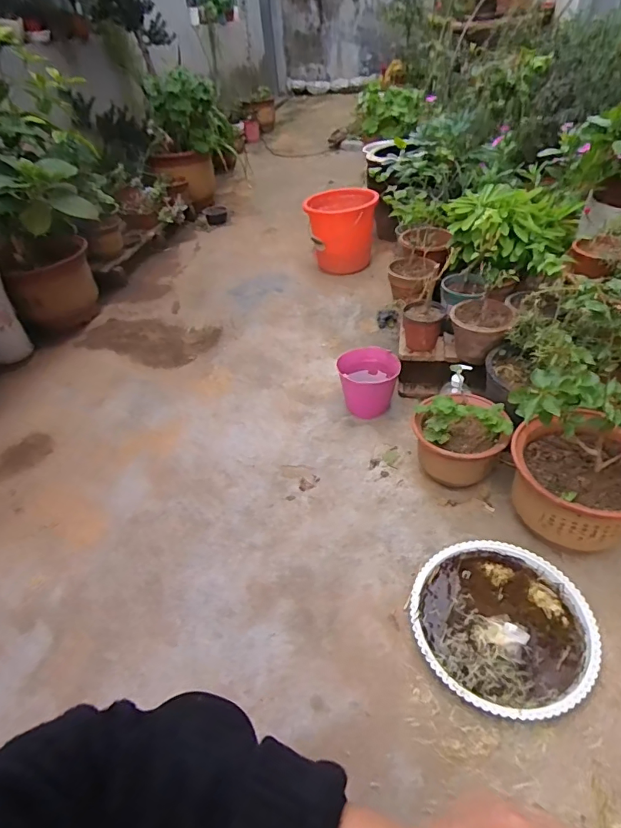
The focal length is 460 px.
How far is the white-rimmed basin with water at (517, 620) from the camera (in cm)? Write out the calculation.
Endpoints: (410, 628), (599, 629)
Real size: about 35.2 cm
Size in pixels = sqrt((599 - 410)^2 + (629 - 628)^2) = 189 px
Distance = focal length * real size / size in pixels = 460 * 35.2 / 189 = 85.7 cm
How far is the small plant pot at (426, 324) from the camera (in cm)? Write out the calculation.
Endpoints: (423, 301), (423, 353)
Real size: about 14.6 cm
Size in pixels = 353 - 301 = 52 px
Distance = focal length * real size / size in pixels = 460 * 14.6 / 52 = 129.2 cm
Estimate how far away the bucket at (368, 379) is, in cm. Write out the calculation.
Endpoints: (368, 346), (368, 419)
Real size: about 21.5 cm
Size in pixels = 419 - 346 = 73 px
Distance = focal length * real size / size in pixels = 460 * 21.5 / 73 = 135.5 cm
